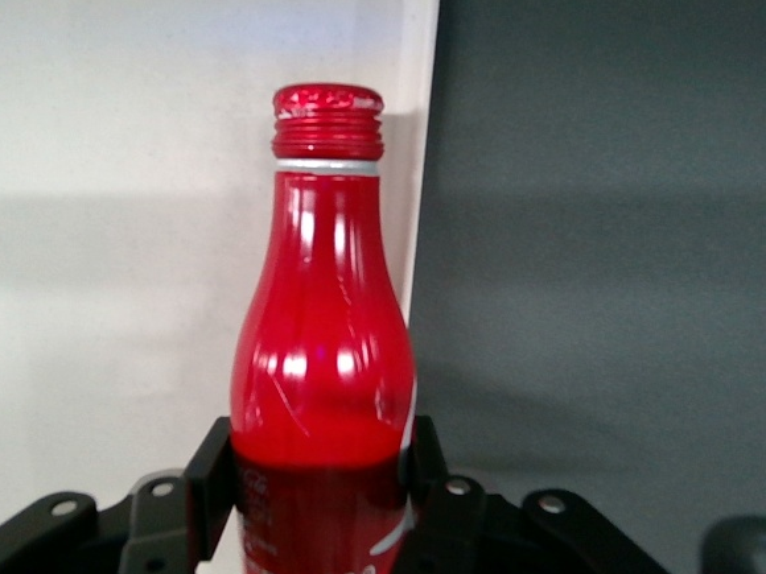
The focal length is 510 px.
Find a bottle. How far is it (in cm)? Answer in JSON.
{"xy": [324, 379], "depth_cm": 11.8}
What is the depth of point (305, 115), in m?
0.120
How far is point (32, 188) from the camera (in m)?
0.177
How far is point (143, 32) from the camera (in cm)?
16.7
